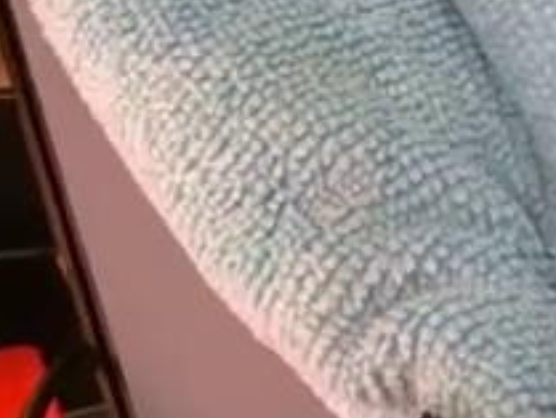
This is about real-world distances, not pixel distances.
Distance of the spot at pixel (405,227) relative to the spot at pixel (371,41)? No need to be exact. Answer in a sentence. -> It comes to 3 centimeters.
Not the pixel distance, the real one: how far is the spot at pixel (349,352) from the spot at pixel (549,174)? No need to be exact. Answer in a sentence. -> They're about 4 centimeters apart.
What is the depth value of the spot at pixel (549,174)? No need to be exact. Answer in a sentence. -> It's about 12 centimeters away.
The spot at pixel (405,227) is how far from the camera? No need to be exact. Tell me briefly. -> About 11 centimeters from the camera.
Is the spot at pixel (384,291) set back farther from the camera than the spot at pixel (371,41)? (yes/no) -> no
What depth would a depth sensor at the camera report for the spot at pixel (477,137)? No need to be exact. Tell me briefly. -> Approximately 12 centimeters.
